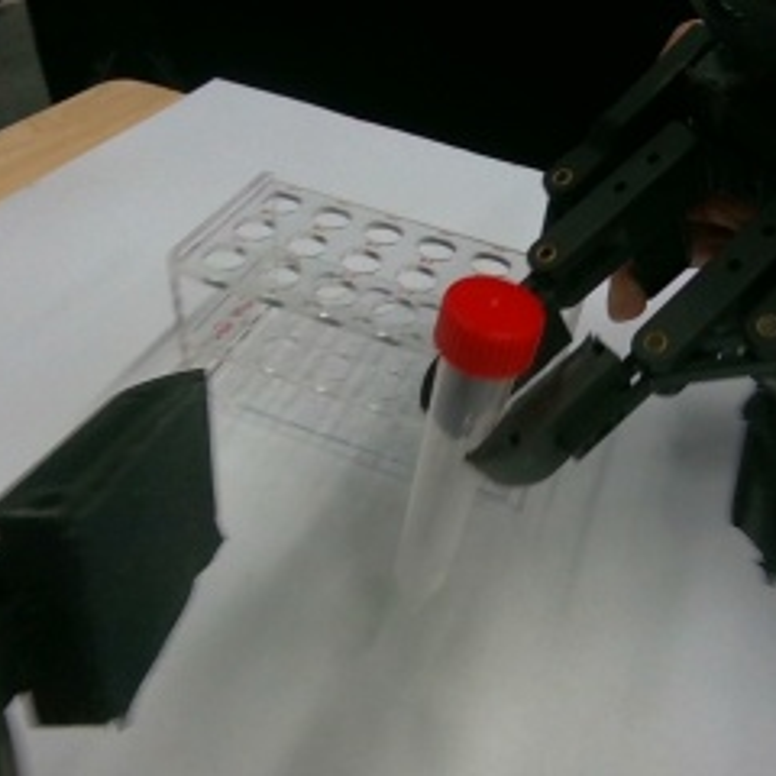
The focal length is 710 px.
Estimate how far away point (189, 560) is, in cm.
9.1
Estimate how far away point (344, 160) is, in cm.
48.5
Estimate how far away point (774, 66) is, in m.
0.156
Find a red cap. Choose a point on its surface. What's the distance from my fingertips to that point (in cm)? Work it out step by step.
Where the fingertips would meet: at (470, 435), depth ≈ 11.4 cm
Red cap: at (489, 328), depth ≈ 13.4 cm
Ahead = object depth − fingertip depth = 13.4 − 11.4 = 2.0 cm
Right of the fingertips ≈ 0.5 cm
Down from the fingertips ≈ -1.9 cm
Total distance = √(ahead² + right² + down²) = √(2.0² + 0.5² + (-1.9)²) = 2.8 cm
